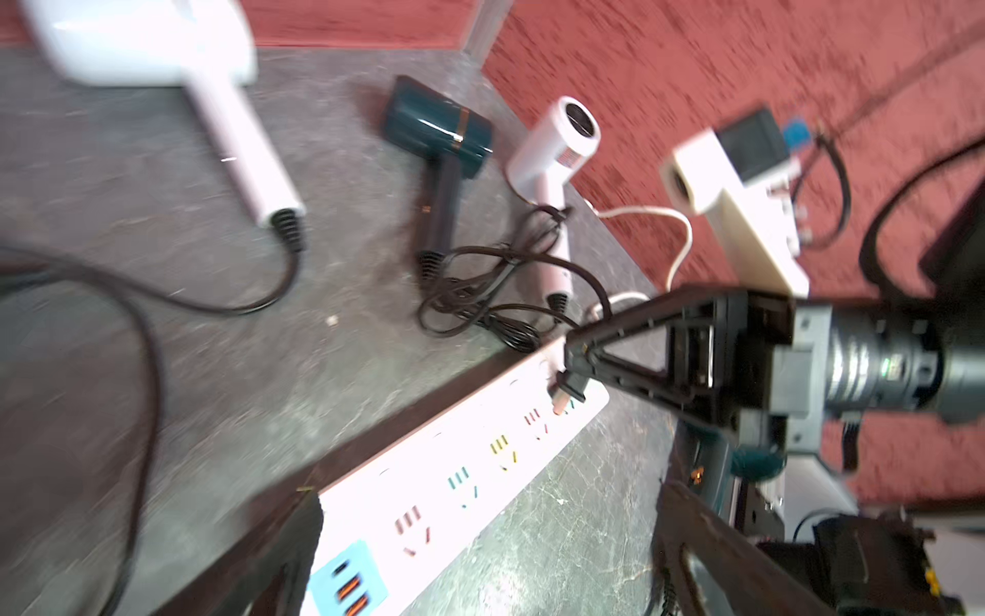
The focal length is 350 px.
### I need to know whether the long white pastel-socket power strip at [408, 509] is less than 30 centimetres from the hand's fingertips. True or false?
true

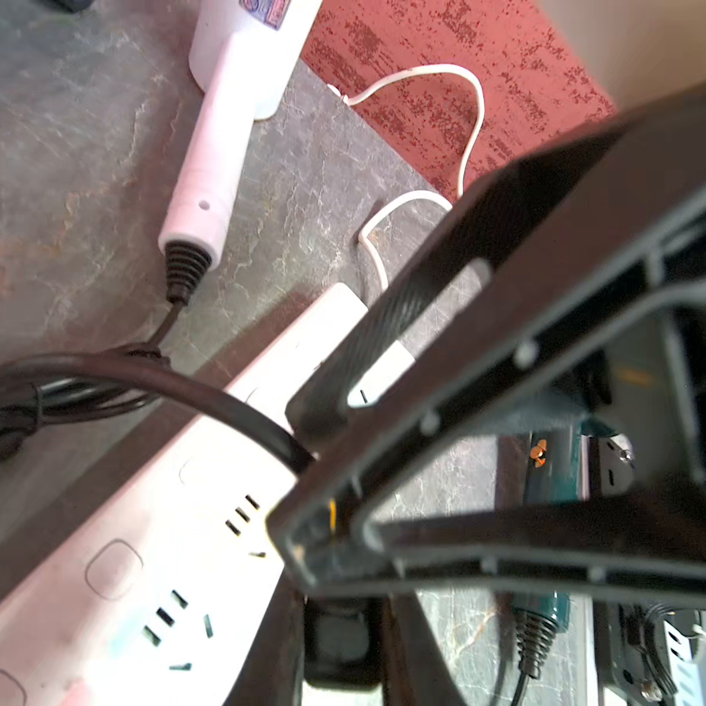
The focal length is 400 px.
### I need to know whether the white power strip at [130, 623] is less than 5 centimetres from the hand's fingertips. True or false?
false

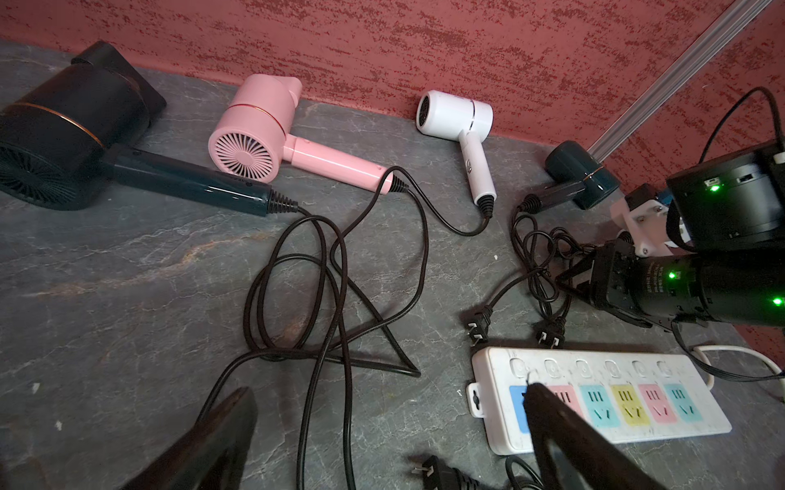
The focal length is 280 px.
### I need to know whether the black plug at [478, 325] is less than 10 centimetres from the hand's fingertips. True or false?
false

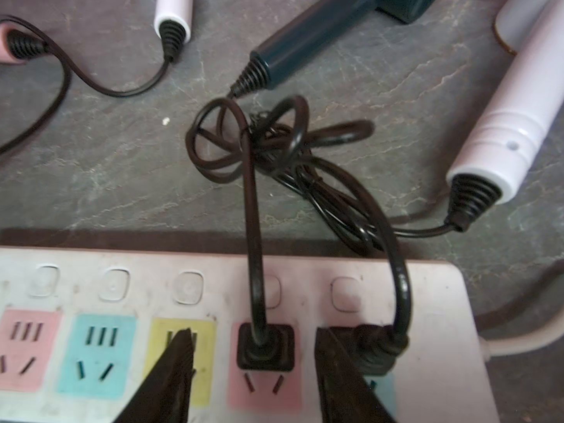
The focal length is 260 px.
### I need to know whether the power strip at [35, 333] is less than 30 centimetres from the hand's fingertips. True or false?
true

